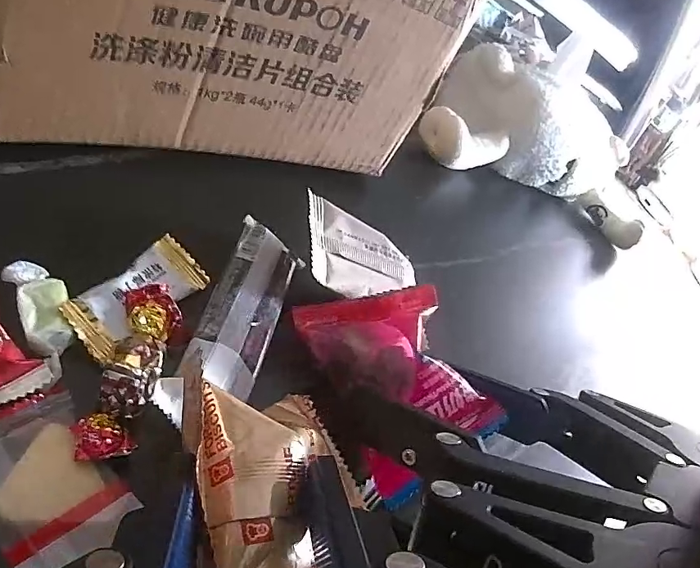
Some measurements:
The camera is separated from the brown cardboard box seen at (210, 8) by 17.7 centimetres.
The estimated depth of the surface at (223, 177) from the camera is 24.4 centimetres.
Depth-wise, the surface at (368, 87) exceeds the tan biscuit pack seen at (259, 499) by 14.1 centimetres.
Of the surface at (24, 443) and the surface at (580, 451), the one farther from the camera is the surface at (580, 451).
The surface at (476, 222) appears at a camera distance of 35.1 centimetres.
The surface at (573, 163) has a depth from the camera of 45.4 centimetres.
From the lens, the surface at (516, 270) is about 33.7 centimetres away.
